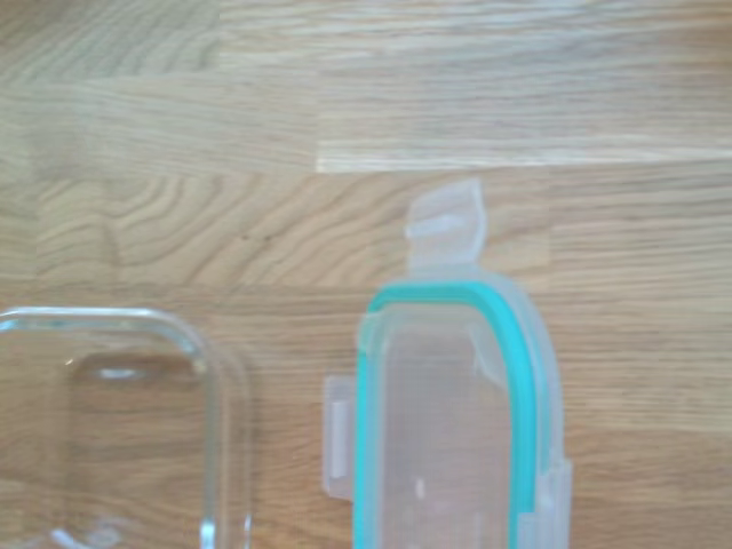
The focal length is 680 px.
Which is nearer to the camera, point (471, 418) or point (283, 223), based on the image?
point (471, 418)

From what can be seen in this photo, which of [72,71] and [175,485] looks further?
[72,71]

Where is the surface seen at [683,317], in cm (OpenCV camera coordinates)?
(11.2, 1.4, 25.2)

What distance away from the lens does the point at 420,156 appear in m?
0.287

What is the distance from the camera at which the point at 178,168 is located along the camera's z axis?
323mm

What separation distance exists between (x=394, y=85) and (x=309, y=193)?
5.9cm

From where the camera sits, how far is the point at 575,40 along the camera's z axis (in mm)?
271

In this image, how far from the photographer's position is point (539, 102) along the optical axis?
0.896 ft

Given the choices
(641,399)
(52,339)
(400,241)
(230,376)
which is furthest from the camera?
(52,339)

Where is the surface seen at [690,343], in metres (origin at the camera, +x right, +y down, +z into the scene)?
(0.114, 0.023, 0.251)

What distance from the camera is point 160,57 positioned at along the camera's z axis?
0.331m

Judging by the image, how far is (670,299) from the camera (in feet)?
0.832

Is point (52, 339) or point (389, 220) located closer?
point (389, 220)

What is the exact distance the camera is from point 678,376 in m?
0.251

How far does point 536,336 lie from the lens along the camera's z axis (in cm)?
26.7

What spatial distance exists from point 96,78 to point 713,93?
0.278 metres

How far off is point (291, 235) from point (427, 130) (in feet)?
0.244

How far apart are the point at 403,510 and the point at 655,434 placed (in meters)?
0.101

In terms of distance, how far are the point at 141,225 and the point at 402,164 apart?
0.428 ft

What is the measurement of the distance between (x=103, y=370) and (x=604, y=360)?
0.226 m

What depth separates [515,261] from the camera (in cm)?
27.2

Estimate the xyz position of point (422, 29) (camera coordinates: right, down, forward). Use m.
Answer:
(0.020, -0.105, 0.291)

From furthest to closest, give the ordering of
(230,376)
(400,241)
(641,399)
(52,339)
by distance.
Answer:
(52,339) → (230,376) → (400,241) → (641,399)
